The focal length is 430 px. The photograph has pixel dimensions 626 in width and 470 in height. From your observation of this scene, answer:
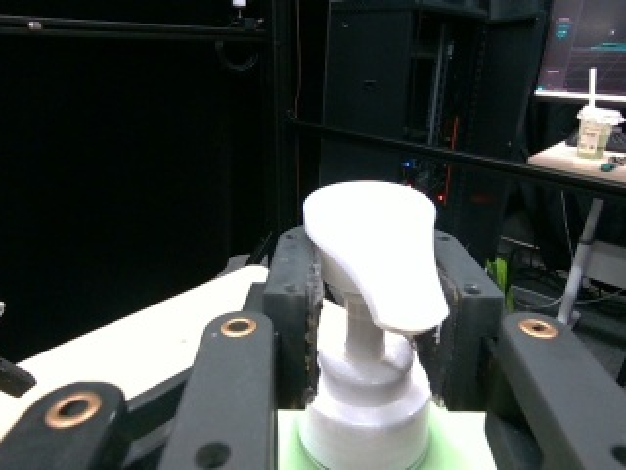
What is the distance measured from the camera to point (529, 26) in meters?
1.351

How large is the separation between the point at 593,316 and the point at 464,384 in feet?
6.533

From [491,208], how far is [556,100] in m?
0.442

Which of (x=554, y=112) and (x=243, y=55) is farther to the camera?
(x=554, y=112)

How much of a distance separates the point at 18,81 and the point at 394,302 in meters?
1.254

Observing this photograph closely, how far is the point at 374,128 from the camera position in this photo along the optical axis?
1.571 metres

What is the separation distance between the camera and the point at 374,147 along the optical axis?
1.290 meters

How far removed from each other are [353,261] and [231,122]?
152.6cm

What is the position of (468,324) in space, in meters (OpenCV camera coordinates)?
(0.028, 0.016, 0.077)

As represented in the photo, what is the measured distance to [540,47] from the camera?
52.93 inches

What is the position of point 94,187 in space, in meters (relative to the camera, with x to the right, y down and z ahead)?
(-0.628, -0.138, 1.244)

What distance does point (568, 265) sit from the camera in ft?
6.173

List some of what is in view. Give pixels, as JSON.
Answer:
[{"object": "pump bottle", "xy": [368, 294]}]

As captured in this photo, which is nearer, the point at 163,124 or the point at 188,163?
the point at 163,124

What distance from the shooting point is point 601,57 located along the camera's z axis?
1.257 meters

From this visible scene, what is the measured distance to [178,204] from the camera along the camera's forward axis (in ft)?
4.821

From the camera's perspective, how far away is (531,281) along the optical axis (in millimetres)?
1949

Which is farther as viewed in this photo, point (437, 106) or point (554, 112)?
point (437, 106)
